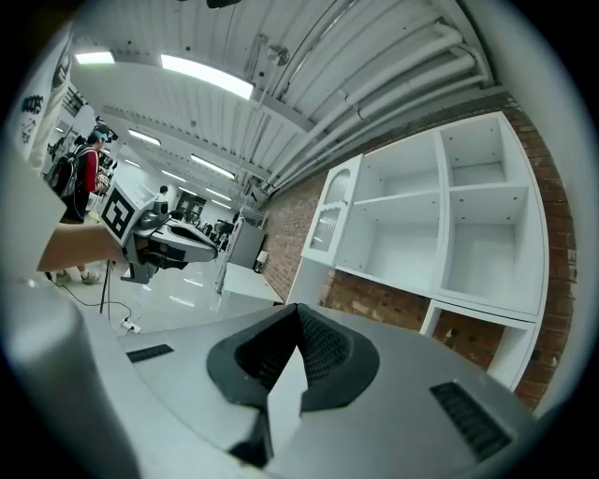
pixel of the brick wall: (x=385, y=301)
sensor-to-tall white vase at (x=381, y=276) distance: not in this picture
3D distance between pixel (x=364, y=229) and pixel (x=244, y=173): 3.73 meters
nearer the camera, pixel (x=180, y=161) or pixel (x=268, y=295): pixel (x=268, y=295)
